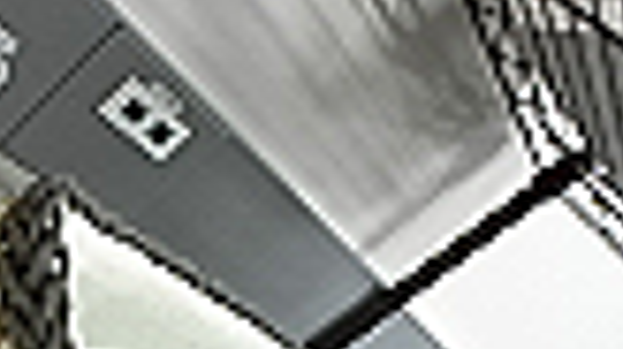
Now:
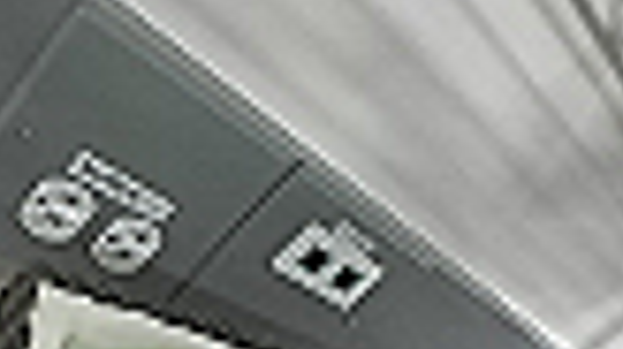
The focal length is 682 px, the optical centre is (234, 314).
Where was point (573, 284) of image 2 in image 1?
[352, 183]
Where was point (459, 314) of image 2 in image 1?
[254, 185]
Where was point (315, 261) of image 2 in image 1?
[135, 113]
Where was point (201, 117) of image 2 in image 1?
out of view
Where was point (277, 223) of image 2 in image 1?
[104, 74]
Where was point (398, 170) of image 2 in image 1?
[207, 57]
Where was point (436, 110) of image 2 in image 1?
[236, 8]
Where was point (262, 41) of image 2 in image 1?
out of view
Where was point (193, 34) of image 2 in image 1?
out of view
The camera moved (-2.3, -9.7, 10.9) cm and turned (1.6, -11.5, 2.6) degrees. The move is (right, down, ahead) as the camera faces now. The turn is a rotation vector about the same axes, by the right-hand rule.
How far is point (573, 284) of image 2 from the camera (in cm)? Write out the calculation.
Match in image 1: (352, 183)
Lens distortion: small
With the camera's turn undone = (352, 183) rotated by (-1.6, 11.5, -2.6) degrees = (493, 187)
Shift in y = 187 - 284 = -97 px
Pixels from centre = 187 - 314 = -127 px
Depth = (focal length * move down - pixels from centre * move ahead) / shift = (682 * (-9.7) - (-127) * 10.9) / (-97) = (-6615.4 - (-1384.3)) / (-97) = -5231.1 / (-97) = 53.9 cm
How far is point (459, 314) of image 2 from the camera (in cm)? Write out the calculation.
Match in image 1: (254, 185)
Lens distortion: small
With the camera's turn undone = (254, 185) rotated by (-1.6, 11.5, -2.6) degrees = (388, 198)
Shift in y = 198 - 314 = -116 px
Pixels from centre = 198 - 314 = -116 px
Depth = (focal length * move down - pixels from centre * move ahead) / shift = (682 * (-9.7) - (-116) * 10.9) / (-116) = (-6615.4 - (-1264.4)) / (-116) = -5351 / (-116) = 46.1 cm
